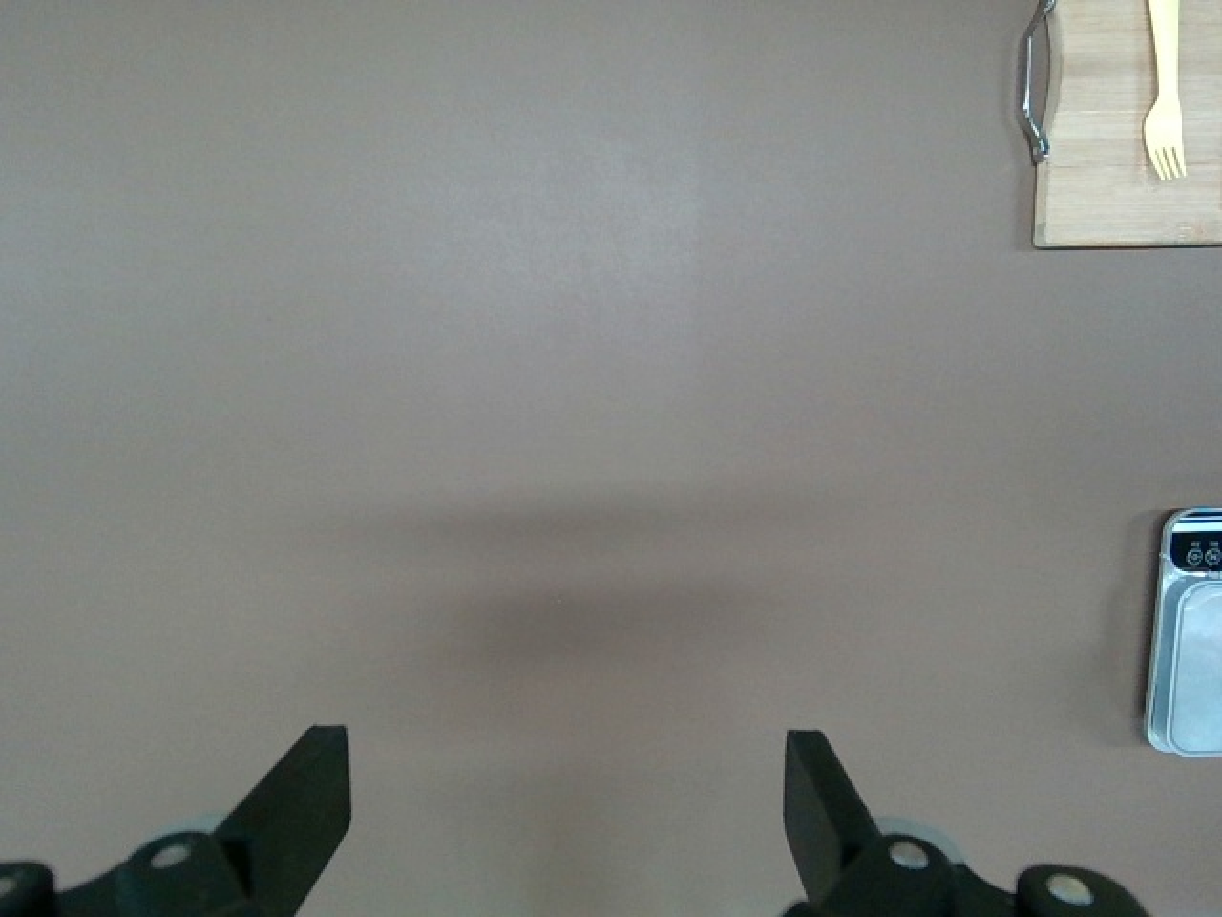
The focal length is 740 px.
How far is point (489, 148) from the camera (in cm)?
53.1
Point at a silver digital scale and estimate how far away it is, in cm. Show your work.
Position in the image: (1186, 650)
Endpoints: (1183, 511), (1183, 755)
Size in the image = 755 - 511 = 244 px
True size ~ 19.6 cm
Distance from the camera = focal length * true size / size in the image = 740 * 19.6 / 244 = 59.4 cm
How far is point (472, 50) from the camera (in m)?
0.52
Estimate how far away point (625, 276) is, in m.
0.55
